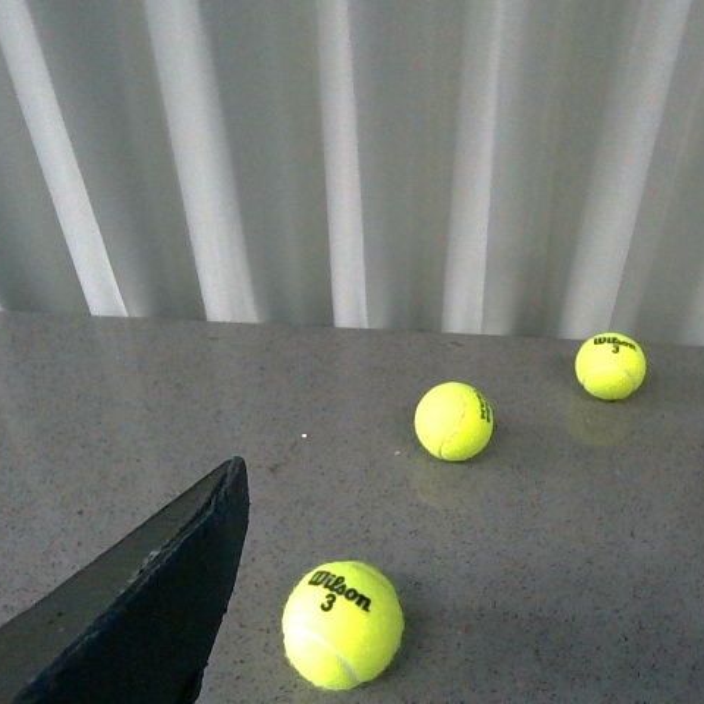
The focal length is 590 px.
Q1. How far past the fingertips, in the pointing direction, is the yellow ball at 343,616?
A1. 13 cm ahead.

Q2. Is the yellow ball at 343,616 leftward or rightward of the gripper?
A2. Left.

